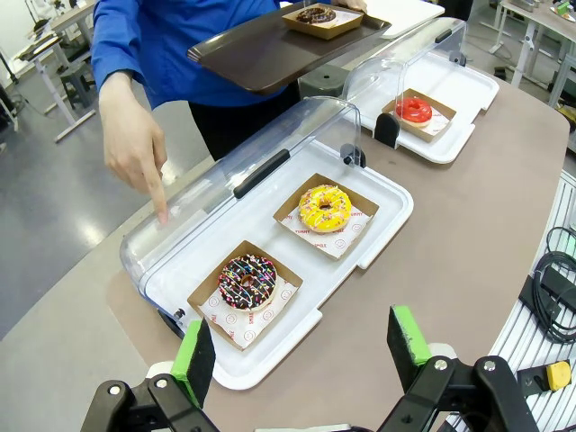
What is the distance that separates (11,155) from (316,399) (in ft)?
12.577

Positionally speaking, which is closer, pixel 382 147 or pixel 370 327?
pixel 370 327

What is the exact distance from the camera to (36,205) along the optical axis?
6.652 feet

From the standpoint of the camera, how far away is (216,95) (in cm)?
70.4

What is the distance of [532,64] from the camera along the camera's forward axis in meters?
2.122

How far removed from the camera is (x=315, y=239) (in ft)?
1.824

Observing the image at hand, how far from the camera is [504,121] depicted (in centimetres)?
70.4

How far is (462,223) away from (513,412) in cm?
56.1

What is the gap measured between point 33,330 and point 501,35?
5.104 meters

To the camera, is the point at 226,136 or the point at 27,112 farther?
the point at 27,112

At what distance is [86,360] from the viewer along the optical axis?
131.7 centimetres

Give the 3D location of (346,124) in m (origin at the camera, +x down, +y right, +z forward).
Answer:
(-0.163, 0.100, 0.530)

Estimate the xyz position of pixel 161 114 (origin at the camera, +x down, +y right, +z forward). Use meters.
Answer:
(-0.863, -1.031, 2.425)

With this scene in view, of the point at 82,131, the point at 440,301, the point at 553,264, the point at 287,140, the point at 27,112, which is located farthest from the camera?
the point at 27,112

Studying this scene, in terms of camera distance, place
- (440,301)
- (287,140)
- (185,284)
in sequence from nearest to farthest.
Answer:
(287,140)
(440,301)
(185,284)

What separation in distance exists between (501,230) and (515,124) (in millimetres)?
372

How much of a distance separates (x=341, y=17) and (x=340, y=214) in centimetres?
40.3

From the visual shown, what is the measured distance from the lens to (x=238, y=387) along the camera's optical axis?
422 mm

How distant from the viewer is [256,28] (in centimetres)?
58.7

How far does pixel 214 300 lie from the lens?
1.700 feet

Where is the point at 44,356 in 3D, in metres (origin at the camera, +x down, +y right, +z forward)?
(0.753, -1.348, 1.326)

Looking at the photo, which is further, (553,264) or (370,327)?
(553,264)

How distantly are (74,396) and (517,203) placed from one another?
191.0cm
